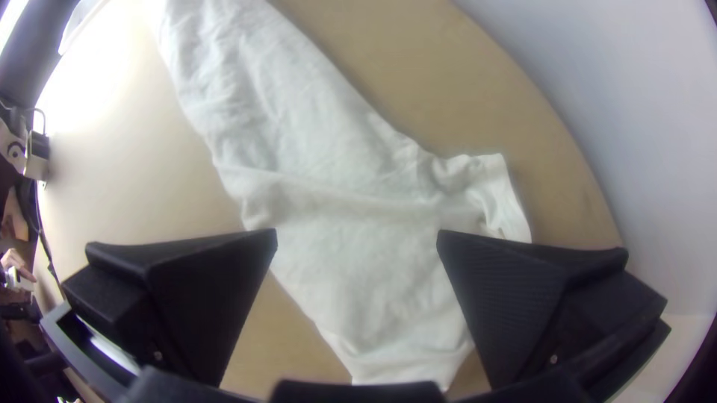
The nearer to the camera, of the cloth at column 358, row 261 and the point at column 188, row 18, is the cloth at column 358, row 261.
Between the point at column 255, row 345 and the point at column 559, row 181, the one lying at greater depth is the point at column 559, row 181.
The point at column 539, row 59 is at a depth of 0.304 metres.
